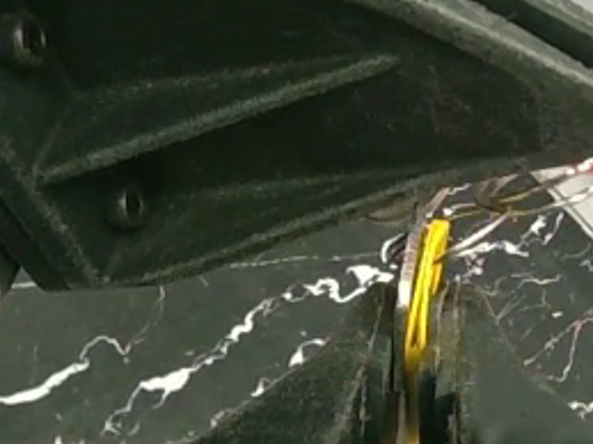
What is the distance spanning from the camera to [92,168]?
125mm

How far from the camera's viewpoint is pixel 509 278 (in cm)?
66.7

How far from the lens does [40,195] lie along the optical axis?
0.126 metres

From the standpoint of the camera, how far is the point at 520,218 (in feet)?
2.315

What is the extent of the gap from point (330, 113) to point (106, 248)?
1.53 inches

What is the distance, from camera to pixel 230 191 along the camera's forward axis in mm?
141

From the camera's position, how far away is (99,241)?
0.137m

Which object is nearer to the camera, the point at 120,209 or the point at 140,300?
the point at 120,209

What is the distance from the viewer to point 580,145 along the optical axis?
4.99 inches

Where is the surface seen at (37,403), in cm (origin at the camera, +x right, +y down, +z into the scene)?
(-13.7, 9.8, 52.3)

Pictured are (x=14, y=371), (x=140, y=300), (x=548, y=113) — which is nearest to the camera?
(x=548, y=113)

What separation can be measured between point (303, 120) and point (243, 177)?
0.049 ft

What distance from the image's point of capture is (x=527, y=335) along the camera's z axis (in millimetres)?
639

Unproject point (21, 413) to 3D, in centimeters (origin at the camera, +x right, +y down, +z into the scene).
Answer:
(-14.3, 10.2, 51.7)

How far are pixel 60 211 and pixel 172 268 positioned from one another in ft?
0.063

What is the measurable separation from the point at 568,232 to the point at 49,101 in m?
0.640

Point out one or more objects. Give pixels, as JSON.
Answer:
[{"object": "yellow key", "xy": [422, 262]}]
